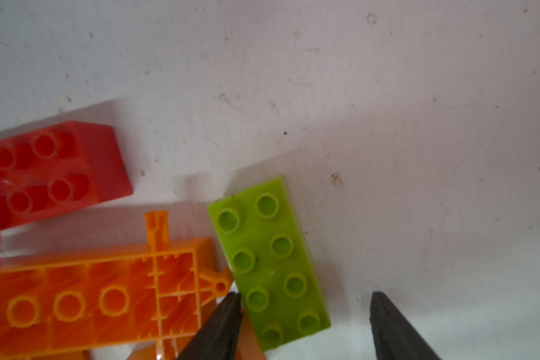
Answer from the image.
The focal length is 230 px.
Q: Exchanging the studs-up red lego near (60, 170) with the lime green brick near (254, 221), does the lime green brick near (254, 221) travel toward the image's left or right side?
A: Left
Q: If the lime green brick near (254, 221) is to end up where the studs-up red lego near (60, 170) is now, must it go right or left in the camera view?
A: Left
